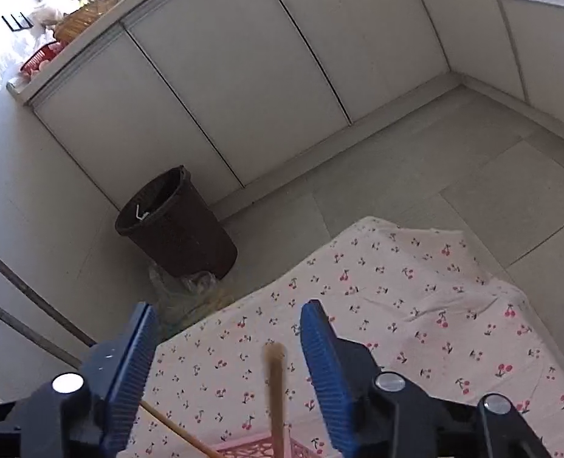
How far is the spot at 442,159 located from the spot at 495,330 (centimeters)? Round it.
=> 72
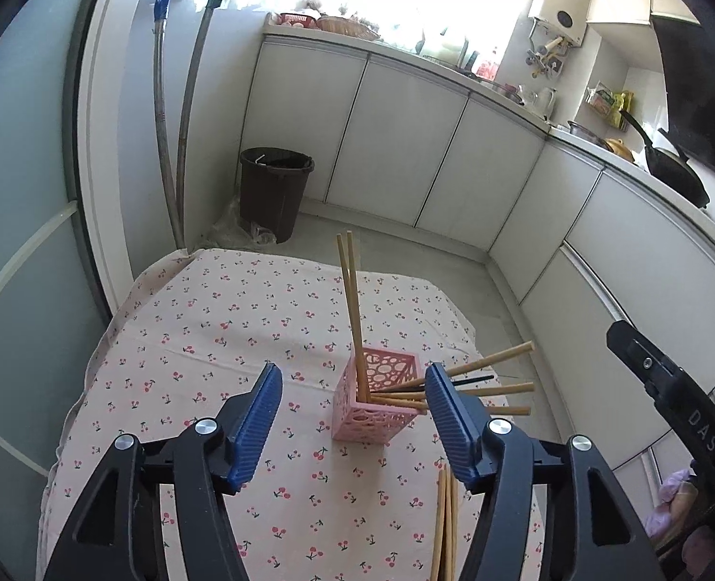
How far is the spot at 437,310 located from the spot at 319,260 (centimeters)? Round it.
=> 58
